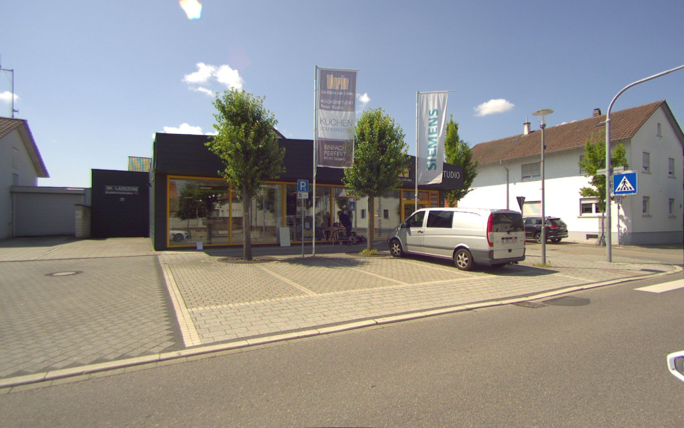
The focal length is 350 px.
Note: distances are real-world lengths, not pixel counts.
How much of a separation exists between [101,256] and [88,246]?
3411mm

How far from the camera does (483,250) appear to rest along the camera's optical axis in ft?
33.1

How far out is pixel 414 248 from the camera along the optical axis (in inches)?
493

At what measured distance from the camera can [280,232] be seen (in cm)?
1638

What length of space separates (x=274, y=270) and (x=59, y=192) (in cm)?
1805

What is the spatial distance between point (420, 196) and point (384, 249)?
920 centimetres

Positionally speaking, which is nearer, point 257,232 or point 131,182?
point 257,232

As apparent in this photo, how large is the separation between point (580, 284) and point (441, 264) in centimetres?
383

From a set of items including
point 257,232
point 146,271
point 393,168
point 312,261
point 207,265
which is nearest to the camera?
point 146,271

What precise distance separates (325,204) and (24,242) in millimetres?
13988

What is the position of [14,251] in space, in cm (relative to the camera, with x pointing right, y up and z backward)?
(-1096, -112, -1163)

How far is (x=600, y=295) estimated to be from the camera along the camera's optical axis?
7386 millimetres

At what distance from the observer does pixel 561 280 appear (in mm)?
9189

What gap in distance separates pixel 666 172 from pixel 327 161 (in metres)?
27.4

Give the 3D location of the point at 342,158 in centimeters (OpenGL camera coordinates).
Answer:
(-7, 213, -1341)

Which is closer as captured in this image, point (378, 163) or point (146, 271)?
point (146, 271)

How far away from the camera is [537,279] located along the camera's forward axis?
29.7 feet

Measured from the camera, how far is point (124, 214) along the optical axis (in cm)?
2151

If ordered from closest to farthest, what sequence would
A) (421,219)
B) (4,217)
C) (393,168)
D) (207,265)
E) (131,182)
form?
1. (207,265)
2. (421,219)
3. (393,168)
4. (4,217)
5. (131,182)

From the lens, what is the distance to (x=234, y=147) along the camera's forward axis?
11196 millimetres

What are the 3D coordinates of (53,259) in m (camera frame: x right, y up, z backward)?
(-8.49, -1.20, -10.22)

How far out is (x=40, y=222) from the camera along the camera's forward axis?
64.2ft

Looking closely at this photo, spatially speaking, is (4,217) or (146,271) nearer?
(146,271)
